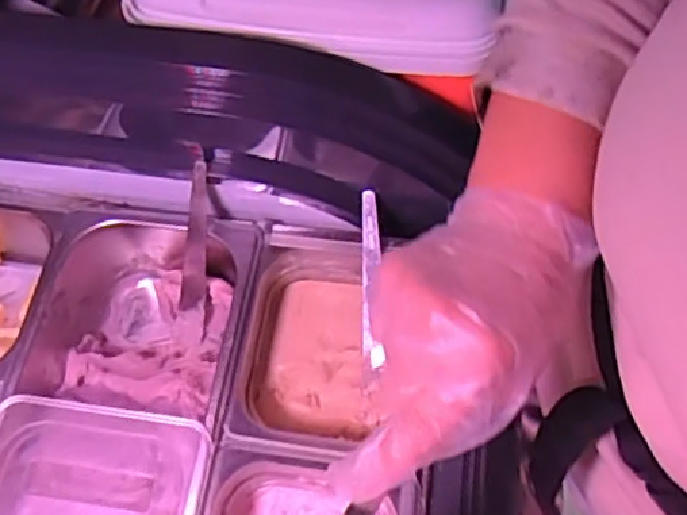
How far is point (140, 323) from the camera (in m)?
0.609
